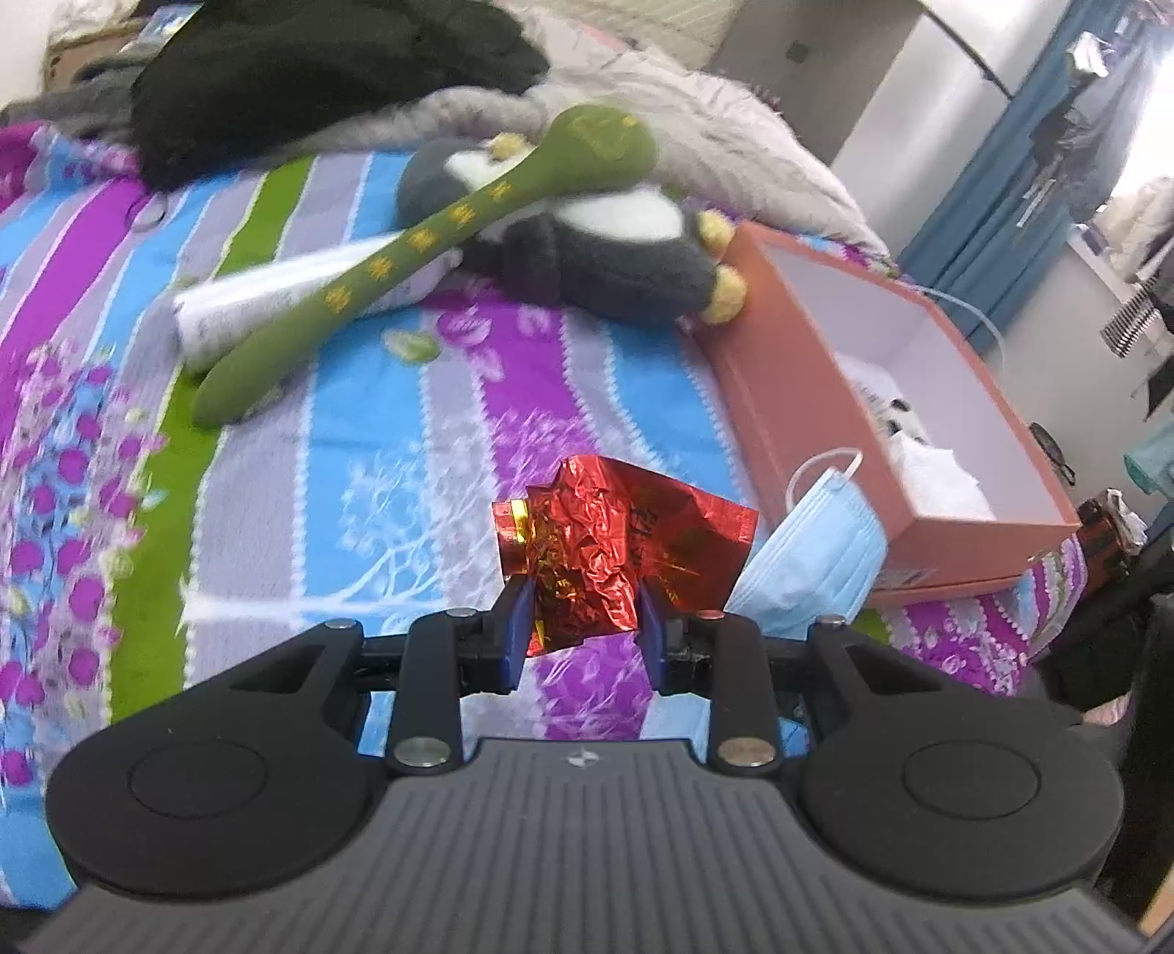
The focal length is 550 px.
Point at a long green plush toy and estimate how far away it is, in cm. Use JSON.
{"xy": [441, 243], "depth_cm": 36.1}
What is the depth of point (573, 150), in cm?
40.5
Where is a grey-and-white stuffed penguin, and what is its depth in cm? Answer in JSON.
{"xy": [595, 250], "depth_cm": 41.8}
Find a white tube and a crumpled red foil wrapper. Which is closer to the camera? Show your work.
White tube: at (276, 304), depth ≈ 31.6 cm
Crumpled red foil wrapper: at (624, 544), depth ≈ 15.3 cm
Comparison: 15.3 < 31.6
Closer to the camera: crumpled red foil wrapper
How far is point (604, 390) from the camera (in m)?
0.43
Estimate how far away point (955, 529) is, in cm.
28.8
